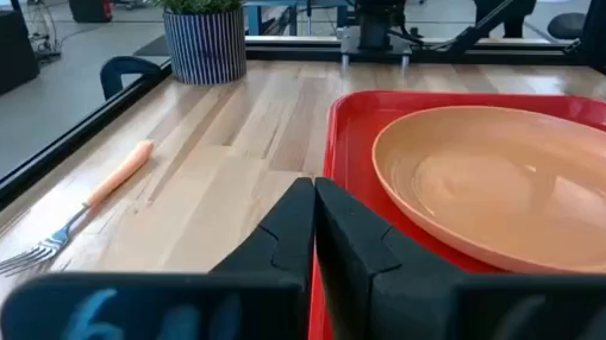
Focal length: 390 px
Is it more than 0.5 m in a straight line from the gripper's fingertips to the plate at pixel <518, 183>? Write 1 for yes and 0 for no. 0
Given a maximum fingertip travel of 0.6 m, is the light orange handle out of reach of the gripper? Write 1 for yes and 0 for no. 0
